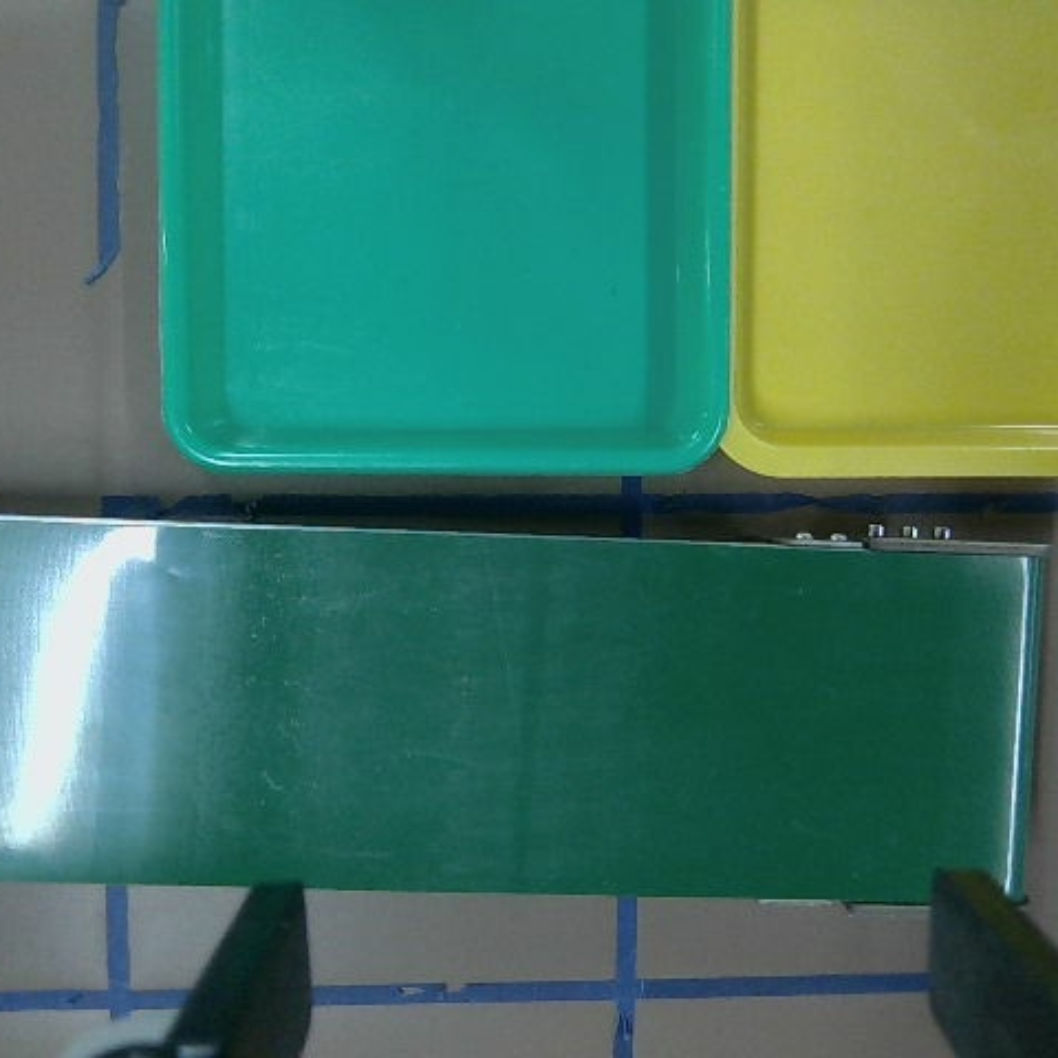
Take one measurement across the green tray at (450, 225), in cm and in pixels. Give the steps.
Actual span ≈ 24.7 cm
Edges: (164, 236), (728, 236)
Span in pixels = 728 − 164 = 564 px
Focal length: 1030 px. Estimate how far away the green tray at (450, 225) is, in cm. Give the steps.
Distance = focal length × actual span / span in pixels = 1030 × 24.7 / 564 = 45.1 cm
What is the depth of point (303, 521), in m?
0.483
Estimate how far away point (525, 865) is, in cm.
42.4
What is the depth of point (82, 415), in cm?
47.5
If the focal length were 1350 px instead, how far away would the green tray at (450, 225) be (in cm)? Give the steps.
Distance = focal length × actual span / span in pixels = 1350 × 24.7 / 564 = 59.1 cm
